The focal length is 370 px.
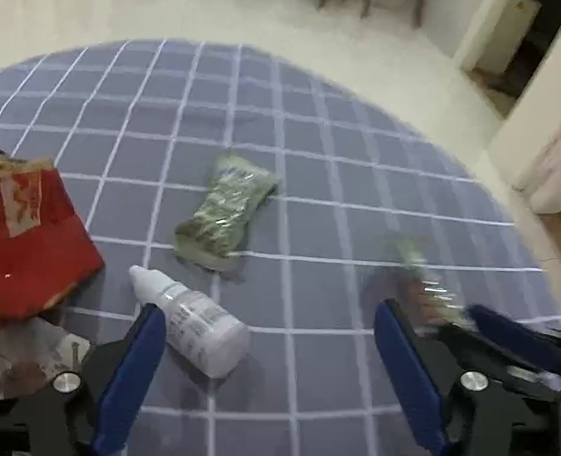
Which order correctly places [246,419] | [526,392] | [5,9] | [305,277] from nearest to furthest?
[526,392] < [246,419] < [305,277] < [5,9]

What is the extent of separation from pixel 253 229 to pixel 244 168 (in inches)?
1.49

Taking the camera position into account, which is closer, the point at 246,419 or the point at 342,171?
the point at 246,419

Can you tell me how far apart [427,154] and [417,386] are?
220 millimetres

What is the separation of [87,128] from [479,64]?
2990 millimetres

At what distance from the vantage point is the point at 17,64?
23.3 centimetres

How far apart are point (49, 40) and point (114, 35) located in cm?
36.8

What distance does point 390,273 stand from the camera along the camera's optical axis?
0.186m

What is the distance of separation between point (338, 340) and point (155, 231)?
0.101 metres

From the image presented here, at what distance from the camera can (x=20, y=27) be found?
1.501m

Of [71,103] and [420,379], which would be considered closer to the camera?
[420,379]

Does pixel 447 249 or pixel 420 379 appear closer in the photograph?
pixel 420 379

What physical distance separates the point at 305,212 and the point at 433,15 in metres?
3.106

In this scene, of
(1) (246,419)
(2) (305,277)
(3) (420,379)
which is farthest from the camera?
(2) (305,277)

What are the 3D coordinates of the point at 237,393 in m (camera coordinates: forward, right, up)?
(0.136, -0.017, -0.066)

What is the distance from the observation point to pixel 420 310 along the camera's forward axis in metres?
0.172

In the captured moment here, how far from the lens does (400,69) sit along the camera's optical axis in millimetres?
2021

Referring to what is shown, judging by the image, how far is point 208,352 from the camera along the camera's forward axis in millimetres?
122

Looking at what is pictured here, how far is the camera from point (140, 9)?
1.814 meters

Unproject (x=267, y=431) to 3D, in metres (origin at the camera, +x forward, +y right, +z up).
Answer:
(0.129, -0.005, -0.080)

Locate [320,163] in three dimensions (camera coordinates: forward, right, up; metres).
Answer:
(0.226, 0.025, 0.040)

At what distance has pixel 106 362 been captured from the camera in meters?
0.076

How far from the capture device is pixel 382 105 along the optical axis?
5.517ft
